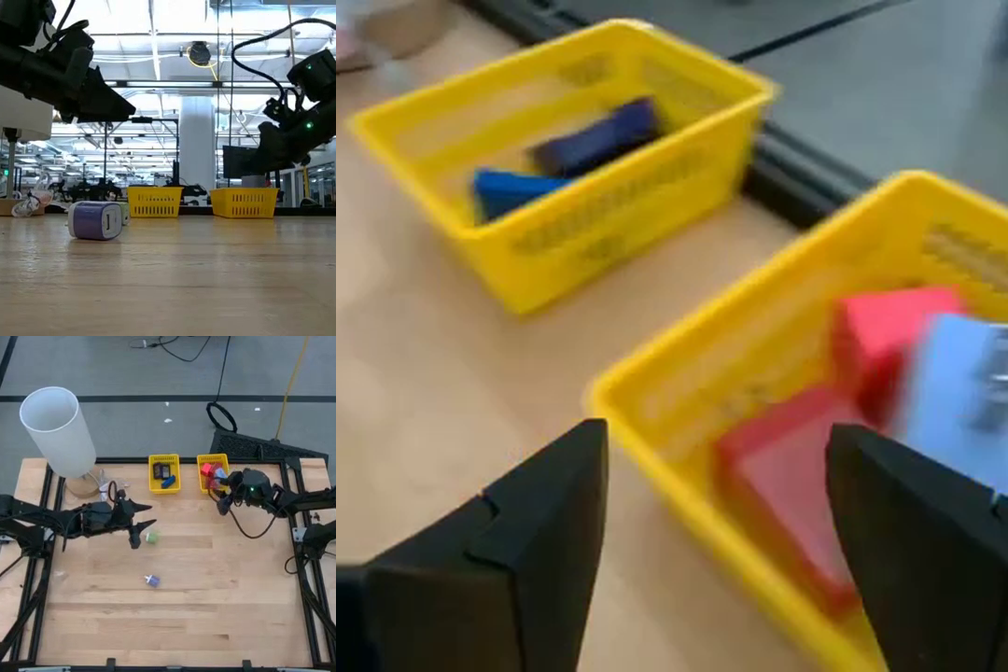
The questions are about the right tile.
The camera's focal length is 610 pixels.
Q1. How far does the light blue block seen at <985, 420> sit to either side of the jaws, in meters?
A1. 0.078 m to the right

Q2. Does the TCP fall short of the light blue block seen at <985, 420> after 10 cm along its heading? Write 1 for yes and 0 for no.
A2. 0

